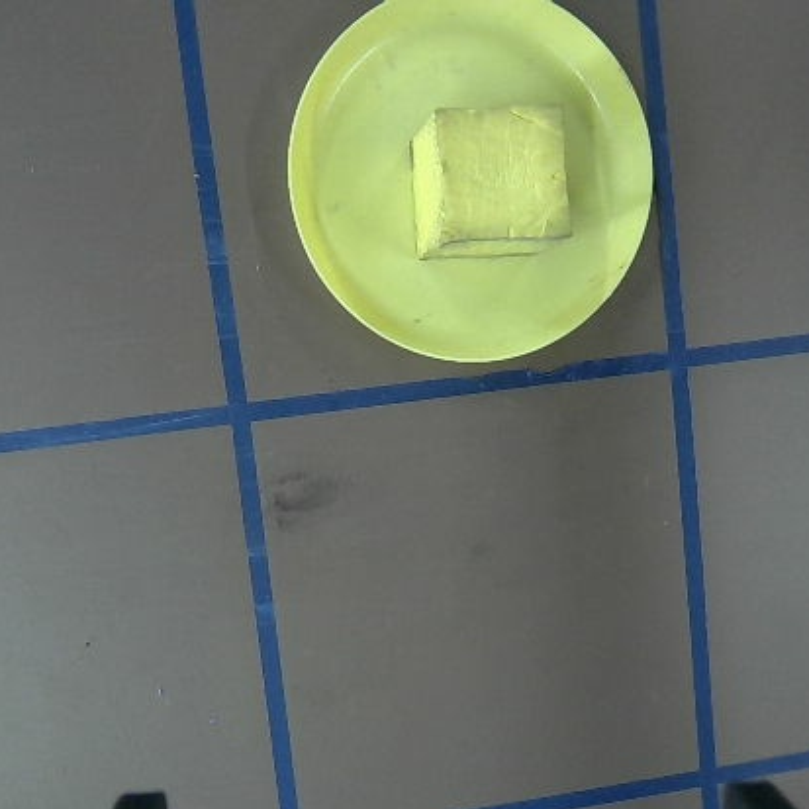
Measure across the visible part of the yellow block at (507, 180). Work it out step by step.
True size: about 7.4 cm
Endpoints: (411, 185), (564, 178)
Size in pixels = sqrt((564 - 411)^2 + (185 - 178)^2) = 153 px
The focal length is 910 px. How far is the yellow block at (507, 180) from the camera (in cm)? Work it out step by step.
Distance = focal length * true size / size in pixels = 910 * 7.4 / 153 = 44.0 cm
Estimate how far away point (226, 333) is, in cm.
46.1
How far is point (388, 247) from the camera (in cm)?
46.2
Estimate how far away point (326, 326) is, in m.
0.466
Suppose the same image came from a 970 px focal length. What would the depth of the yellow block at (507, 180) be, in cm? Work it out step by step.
Distance = focal length * true size / size in pixels = 970 * 7.4 / 153 = 46.9 cm
